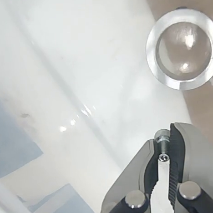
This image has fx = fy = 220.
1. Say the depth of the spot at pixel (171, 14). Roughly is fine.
approx. 15cm
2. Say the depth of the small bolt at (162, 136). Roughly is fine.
approx. 12cm
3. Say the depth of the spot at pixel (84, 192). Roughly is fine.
approx. 23cm
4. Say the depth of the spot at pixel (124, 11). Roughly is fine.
approx. 16cm
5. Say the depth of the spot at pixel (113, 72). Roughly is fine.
approx. 18cm
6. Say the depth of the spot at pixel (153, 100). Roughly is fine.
approx. 18cm
